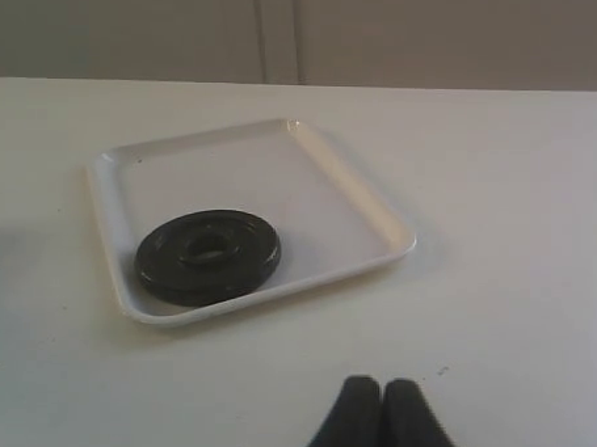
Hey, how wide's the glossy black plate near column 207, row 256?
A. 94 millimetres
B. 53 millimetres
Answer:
A.
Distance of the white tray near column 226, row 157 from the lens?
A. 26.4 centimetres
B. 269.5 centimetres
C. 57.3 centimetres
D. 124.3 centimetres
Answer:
C.
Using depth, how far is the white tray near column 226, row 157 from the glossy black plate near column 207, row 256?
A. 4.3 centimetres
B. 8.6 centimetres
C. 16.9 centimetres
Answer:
C.
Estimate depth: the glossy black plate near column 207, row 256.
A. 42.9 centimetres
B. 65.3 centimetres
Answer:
A.
